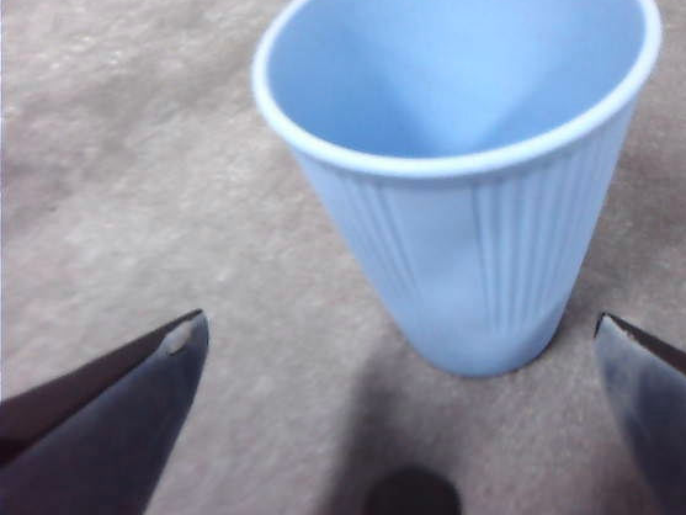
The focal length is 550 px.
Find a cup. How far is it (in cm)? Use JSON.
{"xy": [450, 86], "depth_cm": 16.3}
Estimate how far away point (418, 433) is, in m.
0.169
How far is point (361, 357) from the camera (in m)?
0.188
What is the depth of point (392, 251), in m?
0.117
